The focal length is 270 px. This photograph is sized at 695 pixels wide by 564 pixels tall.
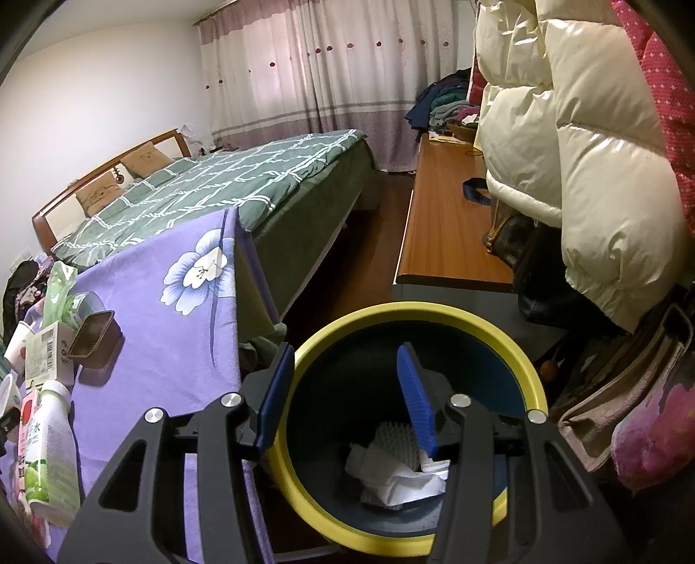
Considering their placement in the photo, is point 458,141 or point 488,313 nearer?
point 488,313

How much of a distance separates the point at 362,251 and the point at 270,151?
3.206 feet

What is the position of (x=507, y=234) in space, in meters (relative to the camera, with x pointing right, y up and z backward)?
(0.320, 0.096, -0.447)

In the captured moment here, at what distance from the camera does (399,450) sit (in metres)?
0.340

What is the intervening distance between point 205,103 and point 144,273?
138.38 inches

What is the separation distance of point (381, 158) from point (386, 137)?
0.235 metres

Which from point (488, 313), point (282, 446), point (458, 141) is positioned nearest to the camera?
point (282, 446)

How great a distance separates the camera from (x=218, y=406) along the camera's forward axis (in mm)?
72

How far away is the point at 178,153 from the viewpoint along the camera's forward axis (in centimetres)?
230.9

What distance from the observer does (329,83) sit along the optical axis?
2.184 m

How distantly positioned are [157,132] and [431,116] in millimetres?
2747

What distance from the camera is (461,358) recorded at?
258 millimetres

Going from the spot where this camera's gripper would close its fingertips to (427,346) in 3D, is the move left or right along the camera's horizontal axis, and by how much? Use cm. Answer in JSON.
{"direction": "right", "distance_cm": 8.9}

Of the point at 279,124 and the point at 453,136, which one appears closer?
the point at 453,136

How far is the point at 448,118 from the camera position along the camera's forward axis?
1.492 metres

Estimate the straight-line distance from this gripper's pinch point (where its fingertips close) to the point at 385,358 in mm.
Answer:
177

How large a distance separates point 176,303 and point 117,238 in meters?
1.293

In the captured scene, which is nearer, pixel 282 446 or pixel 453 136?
pixel 282 446

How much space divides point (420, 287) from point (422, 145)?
1.166m

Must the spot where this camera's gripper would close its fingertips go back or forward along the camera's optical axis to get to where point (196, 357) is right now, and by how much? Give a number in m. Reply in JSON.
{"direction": "forward", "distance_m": 0.058}

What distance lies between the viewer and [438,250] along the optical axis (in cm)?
54.9

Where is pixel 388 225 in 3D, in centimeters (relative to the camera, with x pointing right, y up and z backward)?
(31.5, 41.7, -186.0)

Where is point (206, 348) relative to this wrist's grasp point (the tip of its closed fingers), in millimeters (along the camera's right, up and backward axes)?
(-115, -17, -64)

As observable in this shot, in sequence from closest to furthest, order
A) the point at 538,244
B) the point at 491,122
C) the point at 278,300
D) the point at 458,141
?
the point at 491,122 → the point at 538,244 → the point at 278,300 → the point at 458,141

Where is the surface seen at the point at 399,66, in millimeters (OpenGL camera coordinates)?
(528, 2090, -1892)

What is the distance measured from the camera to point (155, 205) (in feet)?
4.291

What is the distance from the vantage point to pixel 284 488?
14.4 centimetres
